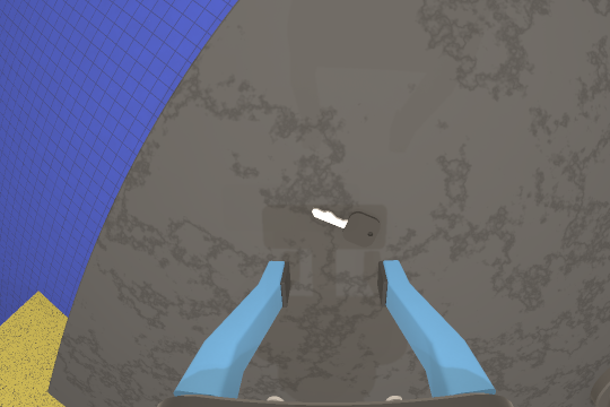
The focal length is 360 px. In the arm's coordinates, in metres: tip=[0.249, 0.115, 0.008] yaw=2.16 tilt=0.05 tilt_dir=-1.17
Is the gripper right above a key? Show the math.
Key: pixel (353, 226)
Spot straight below the gripper: (339, 212)
Error right in the image ~ 0.010 m
Error up in the image ~ -0.010 m
Image right, in the arm's axes = (cos(yaw), sin(yaw)) = (cos(2.16), sin(2.16)) = (-0.556, 0.831)
Image up, in the arm's axes = (-sin(yaw), cos(yaw)) = (-0.831, -0.556)
Move = error right * image right + error up * image up = 0.010 * (-0.556, 0.831) + (-0.010) * (-0.831, -0.556) = (0.003, 0.014) m
Target = tip + move = (0.249, 0.115) + (0.003, 0.014) = (0.252, 0.129) m
Distance to move = sqrt(0.003**2 + 0.014**2) = 0.014 m
Lined up (within 0.02 m)? 0.014 < 0.02, so yes
